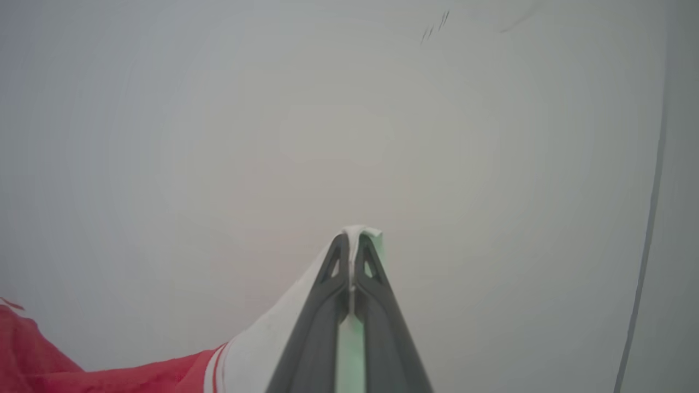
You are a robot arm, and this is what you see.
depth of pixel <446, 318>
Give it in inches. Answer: Pixel <446, 318> sits about 15.3 inches away.
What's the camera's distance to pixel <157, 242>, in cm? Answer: It's about 44.7 centimeters away.
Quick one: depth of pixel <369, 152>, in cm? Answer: Around 38.7 centimeters.
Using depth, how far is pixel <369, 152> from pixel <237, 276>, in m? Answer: Best guess: 0.290 meters.
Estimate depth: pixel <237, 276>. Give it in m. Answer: It's 0.438 meters away.
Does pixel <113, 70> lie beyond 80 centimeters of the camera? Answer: no
